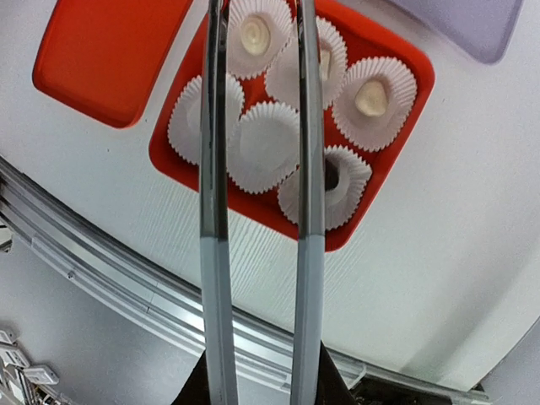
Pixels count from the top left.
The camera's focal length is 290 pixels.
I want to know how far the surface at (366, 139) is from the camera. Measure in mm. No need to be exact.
Around 237 mm.
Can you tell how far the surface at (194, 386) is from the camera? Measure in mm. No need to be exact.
It's about 71 mm away.
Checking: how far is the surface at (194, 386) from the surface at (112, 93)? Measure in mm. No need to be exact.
Best guess: 298 mm.
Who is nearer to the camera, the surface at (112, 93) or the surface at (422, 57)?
The surface at (422, 57), it seems.
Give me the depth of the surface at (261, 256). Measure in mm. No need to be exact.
305 mm from the camera.
